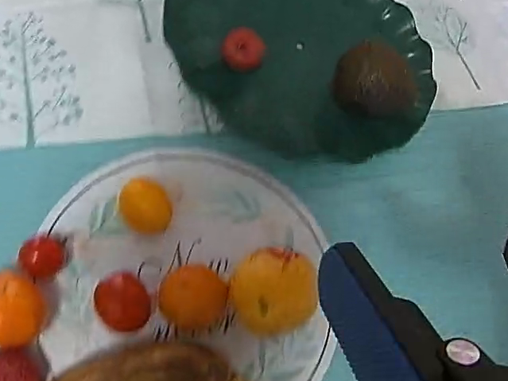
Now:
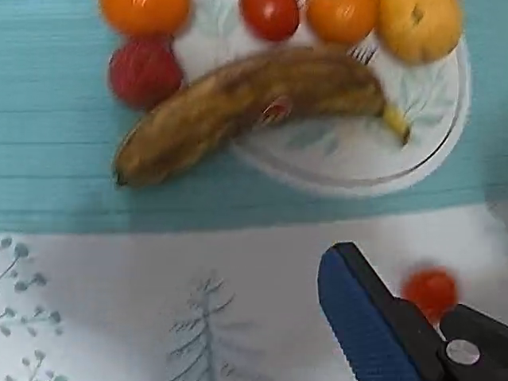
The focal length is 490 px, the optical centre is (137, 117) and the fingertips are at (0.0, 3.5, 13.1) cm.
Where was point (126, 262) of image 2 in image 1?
out of view
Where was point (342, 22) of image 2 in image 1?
[192, 311]
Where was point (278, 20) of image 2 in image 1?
[129, 317]
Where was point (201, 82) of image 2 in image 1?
out of view
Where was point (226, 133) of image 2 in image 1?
out of view
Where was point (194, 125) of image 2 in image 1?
out of view
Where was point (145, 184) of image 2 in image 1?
out of view
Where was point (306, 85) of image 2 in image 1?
out of view
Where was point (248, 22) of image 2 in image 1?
[103, 318]
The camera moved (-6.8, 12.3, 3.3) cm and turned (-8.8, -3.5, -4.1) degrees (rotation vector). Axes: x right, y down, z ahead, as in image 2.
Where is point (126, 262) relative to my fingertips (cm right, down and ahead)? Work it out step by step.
In image 1: out of view, so can't triangulate
Depth ~ 20.9 cm
Right of the camera ~ -0.5 cm
Down from the camera ~ 6.4 cm
From the fingertips = (right, down, depth) - fingertips = (-0.5, 6.4, 20.9) - (0.0, 3.5, 13.1) = (-0.5, 2.9, 7.8) cm
Between the fingers? no
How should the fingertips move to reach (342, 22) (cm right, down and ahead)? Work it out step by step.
In image 1: (192, 311)
Lens distortion: too large to triangulate
Depth ~ 23.5 cm
Right of the camera ~ 10.6 cm
Down from the camera ~ -4.9 cm
From the fingertips = (right, down, depth) - fingertips = (10.6, -4.9, 23.5) - (0.0, 3.5, 13.1) = (10.6, -8.4, 10.4) cm
Between the fingers? no
